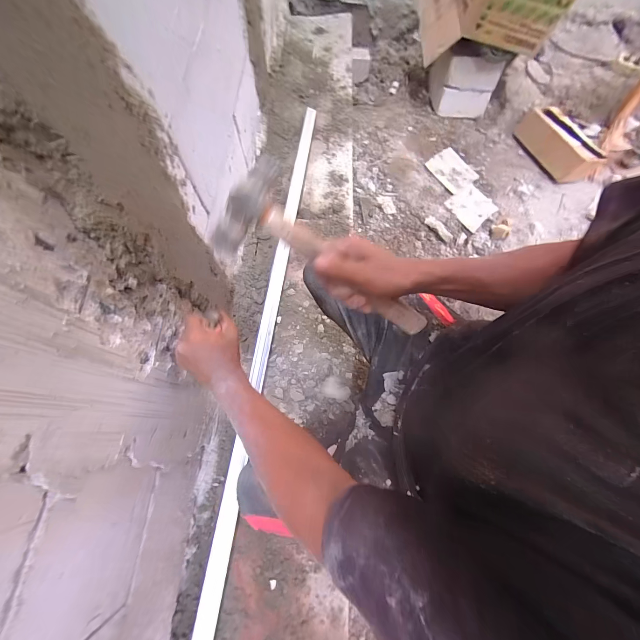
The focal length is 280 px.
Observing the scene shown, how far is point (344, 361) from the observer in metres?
0.749

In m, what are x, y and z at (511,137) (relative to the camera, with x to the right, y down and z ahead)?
(0.772, -0.737, 1.149)

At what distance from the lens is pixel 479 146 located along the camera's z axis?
113.5 cm

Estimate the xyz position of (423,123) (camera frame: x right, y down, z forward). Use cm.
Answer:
(41.6, -79.2, 114.7)

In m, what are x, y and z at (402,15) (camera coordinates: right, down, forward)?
(0.392, -1.445, 1.350)

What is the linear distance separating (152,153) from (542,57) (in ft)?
5.387

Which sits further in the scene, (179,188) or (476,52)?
(476,52)

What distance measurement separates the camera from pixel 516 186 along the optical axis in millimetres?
1092

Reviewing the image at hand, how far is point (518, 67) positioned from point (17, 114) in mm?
1685

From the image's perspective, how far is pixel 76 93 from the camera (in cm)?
25.7

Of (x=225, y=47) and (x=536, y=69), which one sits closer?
(x=225, y=47)

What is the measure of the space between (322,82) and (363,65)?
289 mm

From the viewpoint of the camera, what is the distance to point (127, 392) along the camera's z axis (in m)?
0.357

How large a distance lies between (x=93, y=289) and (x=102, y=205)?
8.8cm

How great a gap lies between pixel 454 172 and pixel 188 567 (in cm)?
141.6

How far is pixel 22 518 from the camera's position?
24.5 cm

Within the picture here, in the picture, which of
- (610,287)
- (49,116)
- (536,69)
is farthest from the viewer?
(536,69)

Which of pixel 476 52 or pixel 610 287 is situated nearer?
pixel 610 287

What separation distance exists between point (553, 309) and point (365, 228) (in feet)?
2.317

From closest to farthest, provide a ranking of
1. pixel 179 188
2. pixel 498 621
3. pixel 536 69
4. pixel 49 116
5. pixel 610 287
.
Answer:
pixel 498 621, pixel 49 116, pixel 610 287, pixel 179 188, pixel 536 69

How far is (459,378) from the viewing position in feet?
1.073

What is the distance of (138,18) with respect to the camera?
38.1 cm

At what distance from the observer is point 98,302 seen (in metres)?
0.308
